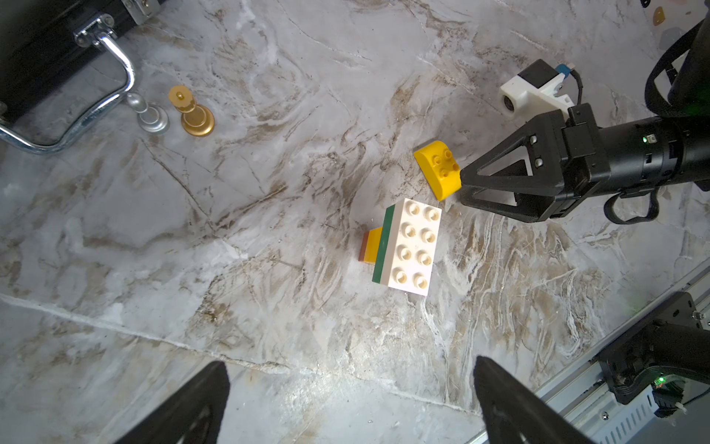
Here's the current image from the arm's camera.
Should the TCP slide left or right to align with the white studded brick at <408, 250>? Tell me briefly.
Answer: Confirmed: right.
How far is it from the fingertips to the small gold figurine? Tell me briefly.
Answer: Approximately 243 mm.
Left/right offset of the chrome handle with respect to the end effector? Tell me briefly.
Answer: Something like 200 mm left.
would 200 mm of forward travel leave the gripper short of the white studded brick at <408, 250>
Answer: No.
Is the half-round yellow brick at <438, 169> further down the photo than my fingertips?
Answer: No.
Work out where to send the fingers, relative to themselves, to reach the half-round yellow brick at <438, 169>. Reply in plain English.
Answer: To get to the half-round yellow brick at <438, 169>: 101 mm right, 17 mm up and 223 mm forward.
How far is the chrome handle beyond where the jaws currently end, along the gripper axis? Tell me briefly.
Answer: Close to 201 mm.
